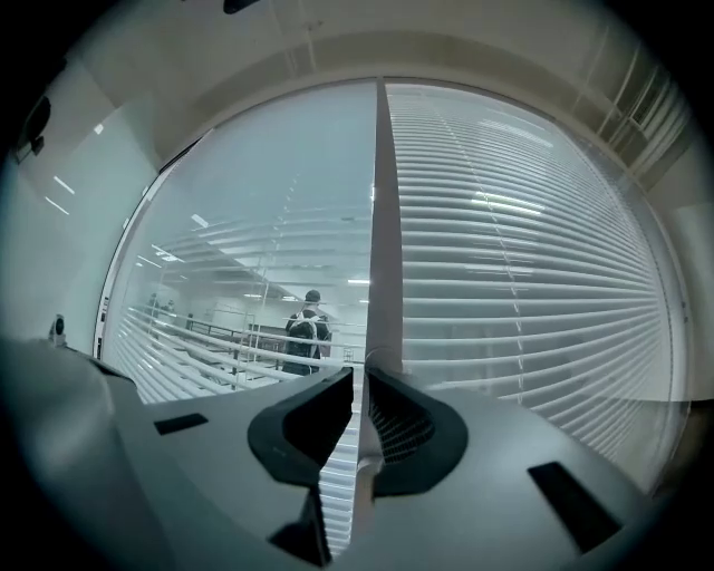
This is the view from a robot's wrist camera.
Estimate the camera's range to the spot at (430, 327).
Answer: 142 mm
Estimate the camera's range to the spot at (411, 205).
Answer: 190 mm
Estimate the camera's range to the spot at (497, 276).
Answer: 151 mm
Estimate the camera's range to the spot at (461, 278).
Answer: 153 mm
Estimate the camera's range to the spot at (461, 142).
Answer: 234 mm
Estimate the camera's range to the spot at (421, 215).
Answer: 184 mm
